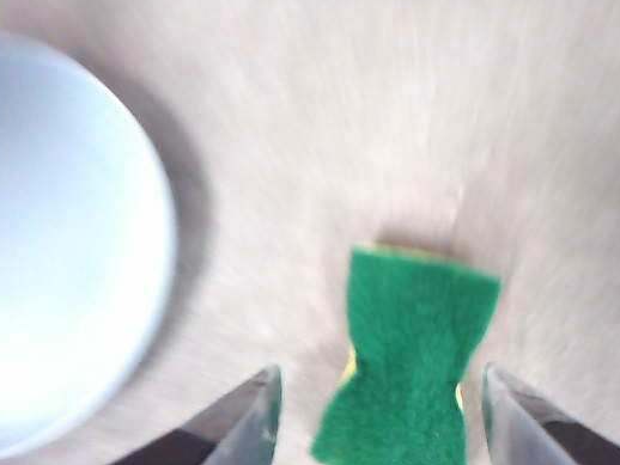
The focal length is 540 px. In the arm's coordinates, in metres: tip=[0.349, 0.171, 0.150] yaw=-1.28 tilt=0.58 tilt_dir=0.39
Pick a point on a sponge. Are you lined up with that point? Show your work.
Sponge: at (419, 309)
Where the gripper would land: (399, 397)
Error right in the image ≈ 0.008 m
Error up in the image ≈ 0.037 m
Image right, in the arm's axes = (cos(yaw), sin(yaw)) = (cos(-1.28), sin(-1.28)) = (0.287, -0.958)
Image up, in the arm's axes = (-sin(yaw), cos(yaw)) = (0.958, 0.287)
Move = error right × image right + error up × image up = 0.008 × (0.287, -0.958) + 0.037 × (0.958, 0.287) = (0.038, 0.003) m
New position = tip + move = (0.349, 0.171) + (0.038, 0.003) = (0.387, 0.174) m
Distance to move = √(0.038² + 0.003²) = 0.038 m
Lined up (within 0.02 m)? 0.038 ≥ 0.02, so no
